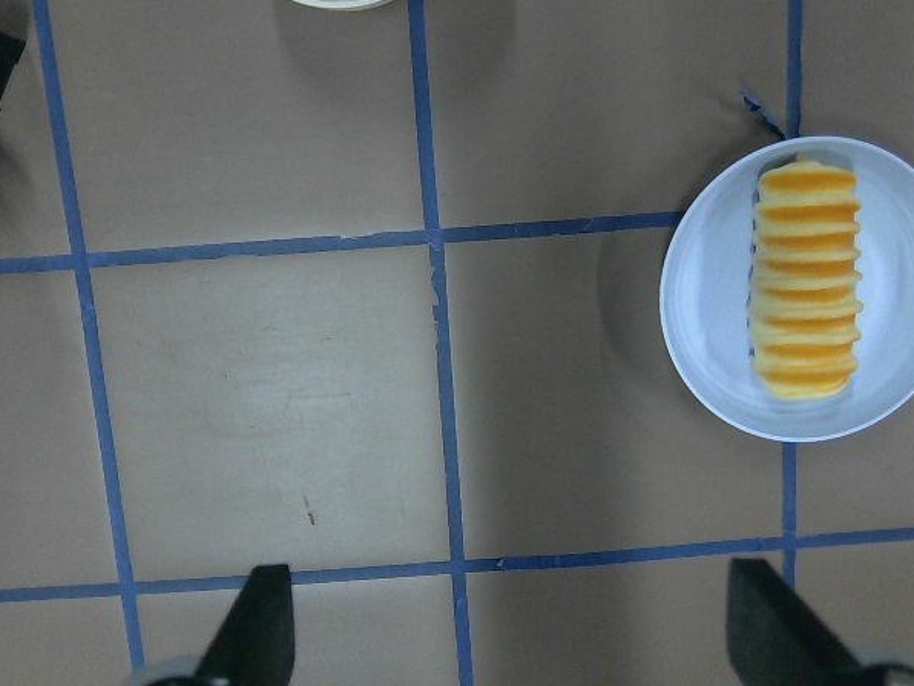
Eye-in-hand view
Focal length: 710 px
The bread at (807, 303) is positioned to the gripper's right.
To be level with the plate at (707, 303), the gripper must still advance 33 cm.
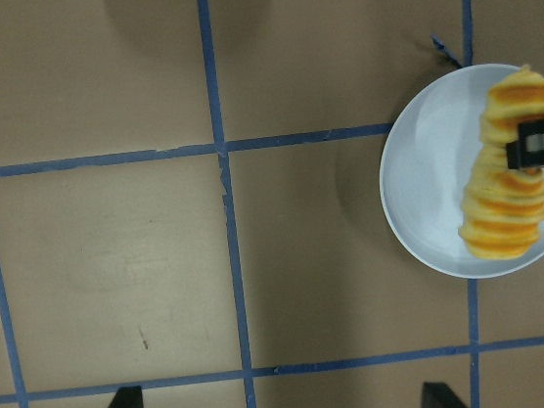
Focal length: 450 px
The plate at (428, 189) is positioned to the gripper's right.
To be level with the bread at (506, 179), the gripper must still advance 20 cm.
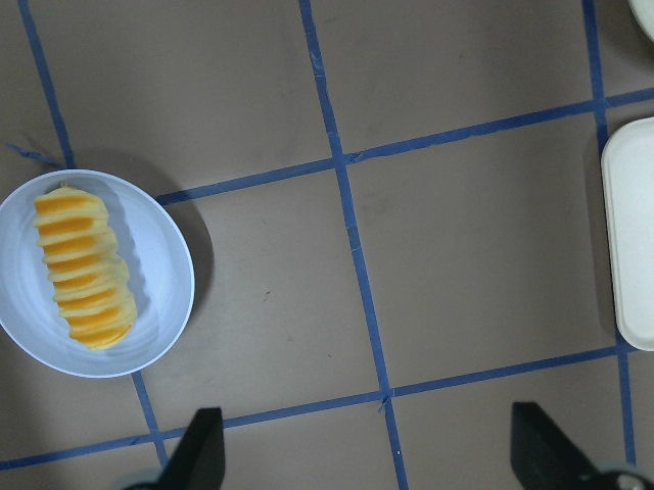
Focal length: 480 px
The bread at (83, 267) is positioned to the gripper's left.
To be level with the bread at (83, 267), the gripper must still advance 26 cm.
